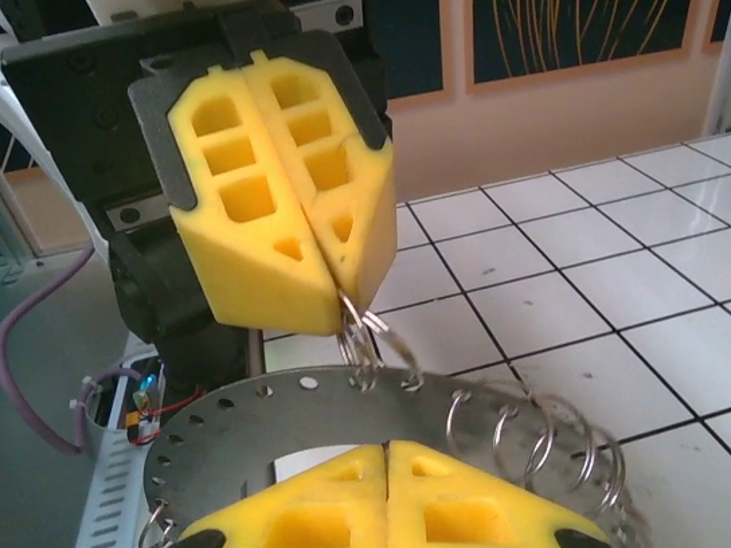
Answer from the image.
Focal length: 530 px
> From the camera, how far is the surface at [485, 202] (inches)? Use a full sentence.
The camera sees the surface at [485, 202] at a depth of 26 in.
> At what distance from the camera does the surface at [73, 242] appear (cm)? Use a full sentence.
From the lens, the surface at [73, 242] is about 71 cm away.
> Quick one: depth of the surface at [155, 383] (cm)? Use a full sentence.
The estimated depth of the surface at [155, 383] from the camera is 46 cm.
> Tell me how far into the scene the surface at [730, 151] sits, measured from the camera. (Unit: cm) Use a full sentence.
The camera is separated from the surface at [730, 151] by 69 cm.
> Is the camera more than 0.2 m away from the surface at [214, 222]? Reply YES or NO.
NO
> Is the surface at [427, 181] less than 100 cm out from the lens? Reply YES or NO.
YES
